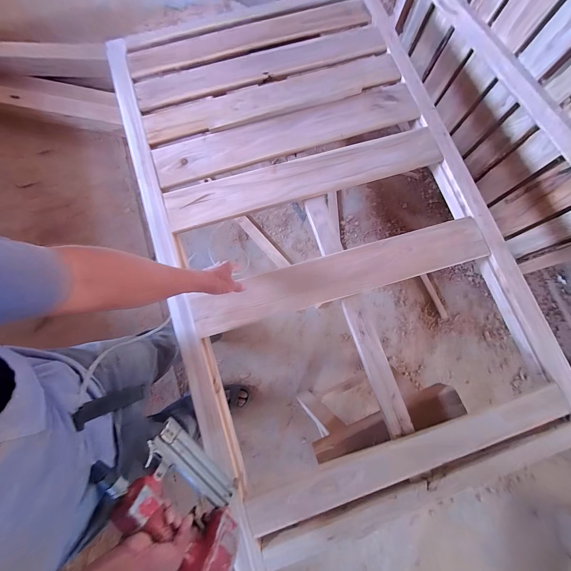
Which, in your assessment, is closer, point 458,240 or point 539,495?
point 458,240

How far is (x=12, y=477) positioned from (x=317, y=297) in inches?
23.88

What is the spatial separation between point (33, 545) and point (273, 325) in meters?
1.029

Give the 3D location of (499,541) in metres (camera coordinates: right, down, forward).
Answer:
(0.852, 1.017, 1.035)

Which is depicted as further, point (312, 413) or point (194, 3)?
point (194, 3)

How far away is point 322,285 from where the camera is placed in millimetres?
726

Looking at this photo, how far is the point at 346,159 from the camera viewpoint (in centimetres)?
82.8

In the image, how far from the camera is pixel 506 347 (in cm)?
124.0

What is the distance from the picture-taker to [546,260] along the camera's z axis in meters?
1.097

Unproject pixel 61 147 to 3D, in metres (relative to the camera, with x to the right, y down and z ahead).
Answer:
(-1.304, -0.803, 1.512)

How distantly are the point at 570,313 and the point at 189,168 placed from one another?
1807mm

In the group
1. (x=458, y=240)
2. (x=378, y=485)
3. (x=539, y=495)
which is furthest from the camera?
(x=539, y=495)

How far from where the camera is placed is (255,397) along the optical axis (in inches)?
47.96

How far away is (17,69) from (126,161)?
835 mm

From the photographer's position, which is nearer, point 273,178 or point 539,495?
point 273,178

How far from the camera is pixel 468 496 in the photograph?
111.3cm

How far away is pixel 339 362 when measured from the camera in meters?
1.248

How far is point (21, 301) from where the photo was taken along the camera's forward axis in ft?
0.806

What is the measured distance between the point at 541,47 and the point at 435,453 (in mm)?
1348

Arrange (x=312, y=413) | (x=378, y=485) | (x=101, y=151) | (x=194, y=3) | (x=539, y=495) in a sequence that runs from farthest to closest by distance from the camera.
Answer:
(x=194, y=3) > (x=101, y=151) > (x=539, y=495) > (x=312, y=413) > (x=378, y=485)

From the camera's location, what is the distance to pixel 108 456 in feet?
1.491

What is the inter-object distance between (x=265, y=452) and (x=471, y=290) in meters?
1.256

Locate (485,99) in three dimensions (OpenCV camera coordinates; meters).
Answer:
(0.843, -0.785, 1.096)
